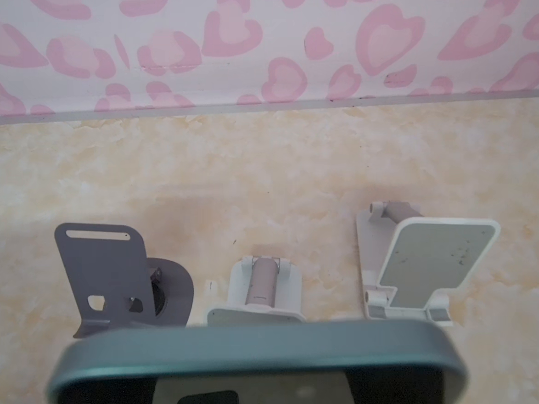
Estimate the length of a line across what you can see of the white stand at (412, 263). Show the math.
Actual size ≈ 9.1 cm
Opposite edges: (359, 258), (473, 269)
Size in the image = √((473 - 359)² + (269 - 258)²) = 115 px
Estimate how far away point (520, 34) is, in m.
0.35
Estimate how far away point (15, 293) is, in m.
0.30
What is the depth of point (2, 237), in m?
0.33
